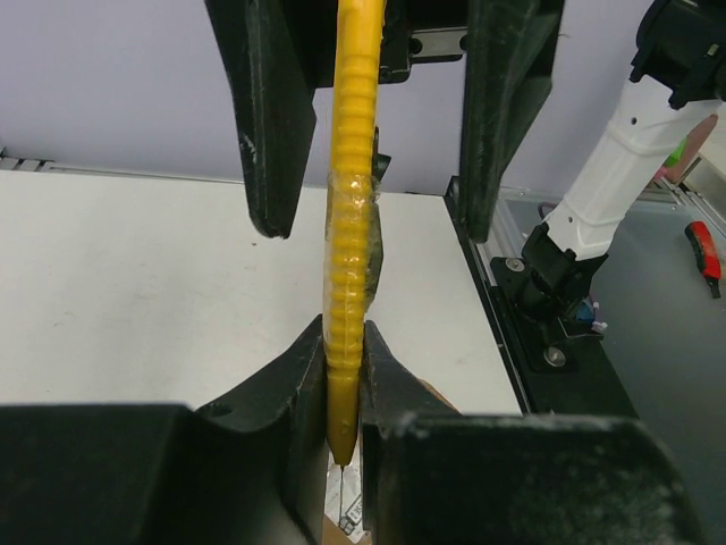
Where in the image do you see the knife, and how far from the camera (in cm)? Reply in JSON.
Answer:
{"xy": [349, 170], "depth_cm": 9.2}

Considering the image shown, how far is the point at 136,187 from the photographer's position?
67.1cm

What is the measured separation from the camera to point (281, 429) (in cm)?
6.5

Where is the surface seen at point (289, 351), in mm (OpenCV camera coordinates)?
(-17, 18, 109)

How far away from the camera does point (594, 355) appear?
0.600 meters

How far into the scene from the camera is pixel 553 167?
2.713ft

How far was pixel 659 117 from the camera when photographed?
391mm

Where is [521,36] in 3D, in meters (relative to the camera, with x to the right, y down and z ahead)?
(0.037, -0.055, 0.101)

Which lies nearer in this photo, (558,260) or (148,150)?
(558,260)

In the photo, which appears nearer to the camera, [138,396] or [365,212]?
[365,212]

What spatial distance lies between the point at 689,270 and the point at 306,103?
864mm

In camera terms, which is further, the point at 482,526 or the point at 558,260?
the point at 558,260

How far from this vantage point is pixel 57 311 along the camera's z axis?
509 millimetres

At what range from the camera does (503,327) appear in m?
0.609

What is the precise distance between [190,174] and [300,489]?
0.770 m

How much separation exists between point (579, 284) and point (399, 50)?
462 mm

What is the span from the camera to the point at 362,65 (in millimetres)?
89

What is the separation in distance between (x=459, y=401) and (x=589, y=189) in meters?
0.275
